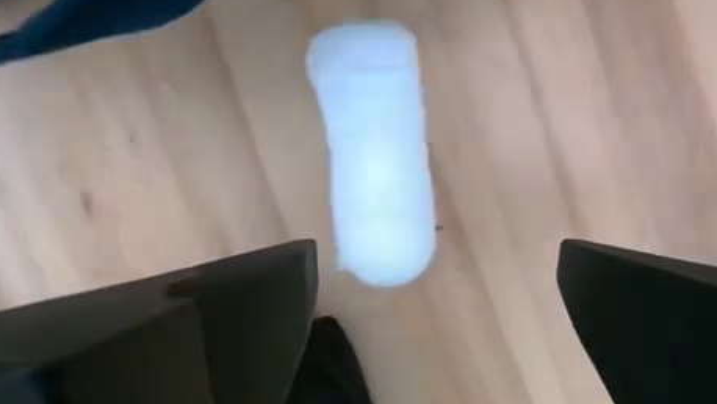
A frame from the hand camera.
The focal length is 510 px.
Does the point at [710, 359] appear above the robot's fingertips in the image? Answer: No.
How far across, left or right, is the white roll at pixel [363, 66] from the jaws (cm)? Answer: Left by 2.0 centimeters.
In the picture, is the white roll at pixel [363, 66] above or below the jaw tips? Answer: Above.
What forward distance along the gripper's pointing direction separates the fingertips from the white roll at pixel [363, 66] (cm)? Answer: About 5.2 centimeters.
